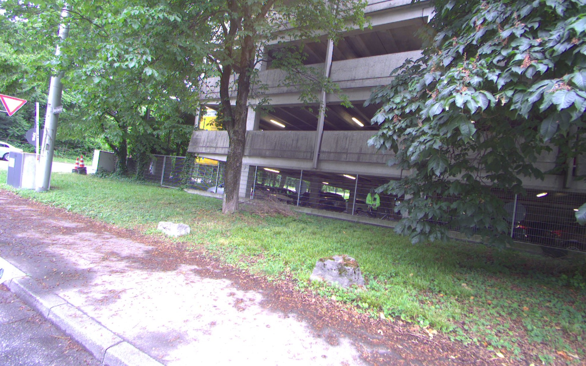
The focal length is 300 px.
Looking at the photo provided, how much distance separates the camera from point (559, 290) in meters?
4.79

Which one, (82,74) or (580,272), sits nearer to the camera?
(82,74)

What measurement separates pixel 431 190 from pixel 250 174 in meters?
10.7

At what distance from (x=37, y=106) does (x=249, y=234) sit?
39682 mm

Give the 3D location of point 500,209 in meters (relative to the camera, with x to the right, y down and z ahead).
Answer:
(3.30, 0.29, 4.81)

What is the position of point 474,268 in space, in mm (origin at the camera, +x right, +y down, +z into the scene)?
(3358, 1396, 5625)

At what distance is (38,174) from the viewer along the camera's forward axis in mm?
10363

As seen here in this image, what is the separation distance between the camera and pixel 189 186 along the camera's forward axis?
16.9 meters

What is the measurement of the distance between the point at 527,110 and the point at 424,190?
2948 mm

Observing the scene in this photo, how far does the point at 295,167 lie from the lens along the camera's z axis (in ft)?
43.6

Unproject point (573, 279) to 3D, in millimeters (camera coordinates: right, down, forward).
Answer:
(4797, 1465, 5164)

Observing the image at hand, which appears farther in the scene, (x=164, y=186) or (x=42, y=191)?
(x=164, y=186)

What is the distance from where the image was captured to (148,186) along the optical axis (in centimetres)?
1715

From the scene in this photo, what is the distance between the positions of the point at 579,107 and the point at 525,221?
8.47 meters

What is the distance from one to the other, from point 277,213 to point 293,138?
4.71 metres

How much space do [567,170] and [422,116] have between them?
21.1 feet

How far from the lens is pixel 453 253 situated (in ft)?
22.1

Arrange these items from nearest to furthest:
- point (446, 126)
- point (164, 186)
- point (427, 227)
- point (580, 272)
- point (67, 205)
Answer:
point (446, 126) < point (427, 227) < point (580, 272) < point (67, 205) < point (164, 186)

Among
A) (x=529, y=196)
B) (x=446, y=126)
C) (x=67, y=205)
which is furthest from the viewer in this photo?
(x=67, y=205)

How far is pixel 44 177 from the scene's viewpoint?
10.0 metres

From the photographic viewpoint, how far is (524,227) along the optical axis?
8921 mm

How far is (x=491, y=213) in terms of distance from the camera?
426 cm

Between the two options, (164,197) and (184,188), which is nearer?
(164,197)
